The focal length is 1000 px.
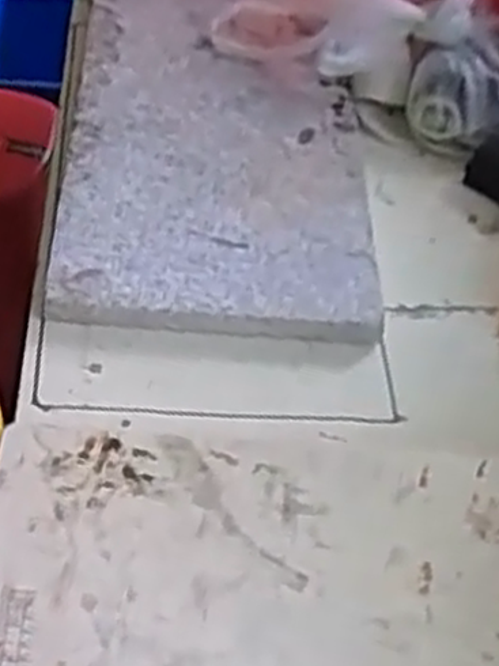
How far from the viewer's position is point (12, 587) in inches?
25.73

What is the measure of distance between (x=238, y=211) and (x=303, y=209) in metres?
0.06

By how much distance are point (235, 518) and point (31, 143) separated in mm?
926

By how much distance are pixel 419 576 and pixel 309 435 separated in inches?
6.14

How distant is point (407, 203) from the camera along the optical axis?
1.05 m

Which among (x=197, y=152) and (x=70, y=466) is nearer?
(x=70, y=466)

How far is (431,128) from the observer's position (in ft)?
3.55

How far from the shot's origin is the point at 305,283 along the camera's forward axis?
2.964ft

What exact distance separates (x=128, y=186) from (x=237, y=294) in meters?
0.18

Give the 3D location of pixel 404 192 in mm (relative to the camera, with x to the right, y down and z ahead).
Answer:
(155, -142, 1057)

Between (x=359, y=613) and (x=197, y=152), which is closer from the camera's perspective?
(x=359, y=613)

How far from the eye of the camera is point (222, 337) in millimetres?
879

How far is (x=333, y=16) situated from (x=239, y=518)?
2.089 ft

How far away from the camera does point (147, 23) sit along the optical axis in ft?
3.99

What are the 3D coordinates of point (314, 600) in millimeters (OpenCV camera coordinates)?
(44, 182, 675)

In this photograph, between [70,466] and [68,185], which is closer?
[70,466]

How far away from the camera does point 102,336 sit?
87.7 centimetres

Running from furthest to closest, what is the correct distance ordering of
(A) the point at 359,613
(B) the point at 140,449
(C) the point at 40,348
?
(C) the point at 40,348
(B) the point at 140,449
(A) the point at 359,613

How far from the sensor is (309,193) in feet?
3.26

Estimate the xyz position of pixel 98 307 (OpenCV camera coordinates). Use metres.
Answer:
(-0.133, -0.022, 0.868)

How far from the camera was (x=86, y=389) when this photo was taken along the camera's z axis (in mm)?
833

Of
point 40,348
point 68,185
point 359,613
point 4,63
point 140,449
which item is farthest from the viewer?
point 4,63

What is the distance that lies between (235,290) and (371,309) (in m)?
0.12
